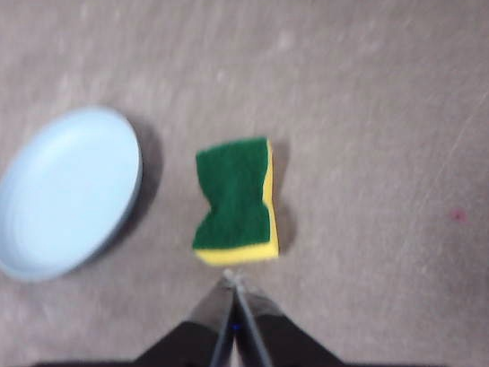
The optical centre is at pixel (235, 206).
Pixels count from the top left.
Locate the sponge relative to the gripper fingertips. Express the answer as x, y, z in inches on the camera axes x right, y up, z forward.
(0.0, 0.2, 6.9)
